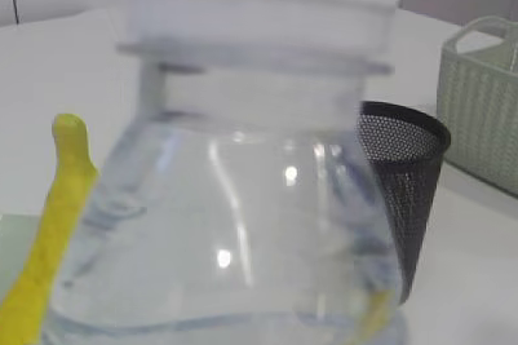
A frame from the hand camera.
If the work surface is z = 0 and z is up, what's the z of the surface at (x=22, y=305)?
5.0 cm

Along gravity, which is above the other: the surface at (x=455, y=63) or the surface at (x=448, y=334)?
The surface at (x=455, y=63)

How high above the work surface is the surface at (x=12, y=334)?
4.4 cm

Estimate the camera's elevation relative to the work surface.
25.0 cm

